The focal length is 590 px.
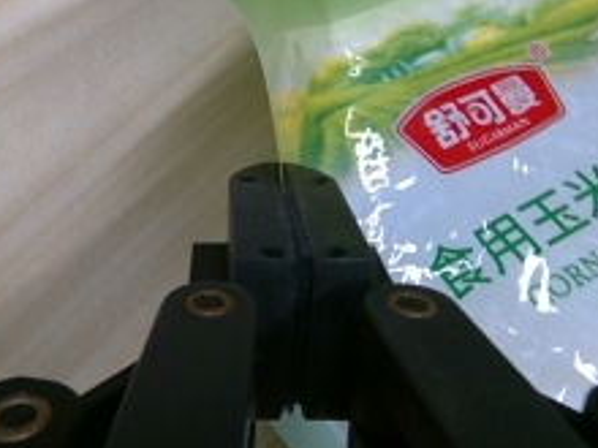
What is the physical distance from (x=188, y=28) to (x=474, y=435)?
0.116 meters

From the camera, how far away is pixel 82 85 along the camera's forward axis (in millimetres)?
129

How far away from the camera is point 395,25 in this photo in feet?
0.490

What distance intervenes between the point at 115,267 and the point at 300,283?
0.054m

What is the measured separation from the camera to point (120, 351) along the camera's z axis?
118 mm

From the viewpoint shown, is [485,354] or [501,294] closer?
[485,354]

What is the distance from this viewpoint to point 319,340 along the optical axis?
0.278 feet

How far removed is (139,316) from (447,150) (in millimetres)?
76

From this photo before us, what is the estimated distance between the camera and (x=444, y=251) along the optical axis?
127 millimetres

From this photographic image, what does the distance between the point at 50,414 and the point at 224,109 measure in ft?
0.306

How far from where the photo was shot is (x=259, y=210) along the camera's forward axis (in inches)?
3.73

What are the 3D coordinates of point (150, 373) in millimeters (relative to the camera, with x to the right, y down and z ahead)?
(-16, 16, 61)

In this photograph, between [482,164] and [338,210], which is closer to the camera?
[338,210]

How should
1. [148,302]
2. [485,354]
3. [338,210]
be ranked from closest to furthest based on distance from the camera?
[485,354]
[338,210]
[148,302]

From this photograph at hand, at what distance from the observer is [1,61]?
125mm

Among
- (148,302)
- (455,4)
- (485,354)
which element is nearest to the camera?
(485,354)

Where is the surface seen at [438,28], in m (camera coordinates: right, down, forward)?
(0.035, -0.049, 0.152)

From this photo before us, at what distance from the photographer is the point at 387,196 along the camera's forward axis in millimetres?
128

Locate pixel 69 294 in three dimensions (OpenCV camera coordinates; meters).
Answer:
(-0.047, 0.015, 0.118)

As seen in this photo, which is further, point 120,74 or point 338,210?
point 120,74

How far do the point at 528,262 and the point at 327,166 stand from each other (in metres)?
0.047

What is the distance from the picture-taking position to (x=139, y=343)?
120 millimetres

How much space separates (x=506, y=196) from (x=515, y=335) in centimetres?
3.1
